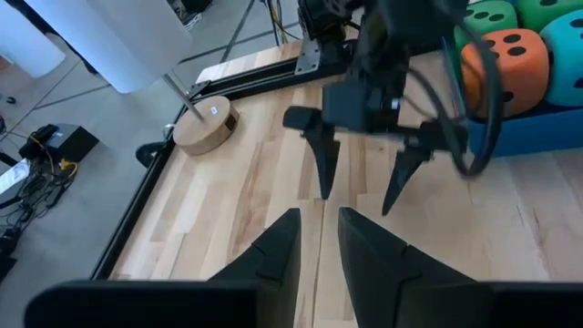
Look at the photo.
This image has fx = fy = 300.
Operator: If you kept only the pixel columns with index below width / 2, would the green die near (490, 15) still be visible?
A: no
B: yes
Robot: A
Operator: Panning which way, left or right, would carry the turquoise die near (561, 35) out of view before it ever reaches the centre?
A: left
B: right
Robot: A
